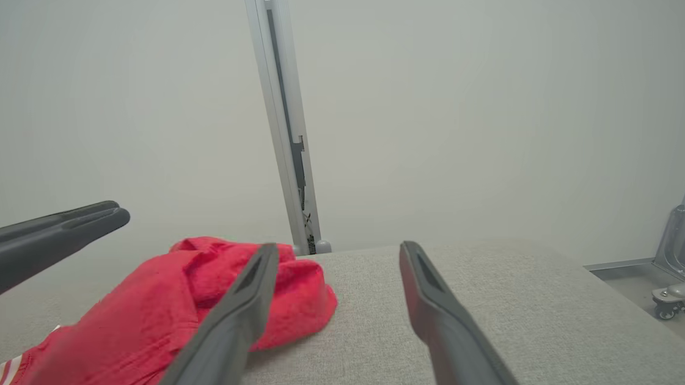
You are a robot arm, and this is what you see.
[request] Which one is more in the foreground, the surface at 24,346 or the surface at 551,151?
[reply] the surface at 24,346
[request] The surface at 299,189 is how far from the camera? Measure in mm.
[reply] roughly 716 millimeters
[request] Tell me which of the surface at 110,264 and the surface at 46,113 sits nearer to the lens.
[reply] the surface at 46,113
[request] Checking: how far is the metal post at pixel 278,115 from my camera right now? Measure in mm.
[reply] roughly 649 millimeters
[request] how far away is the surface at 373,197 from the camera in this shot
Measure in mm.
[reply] roughly 729 millimeters
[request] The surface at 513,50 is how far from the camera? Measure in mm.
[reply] roughly 631 millimeters
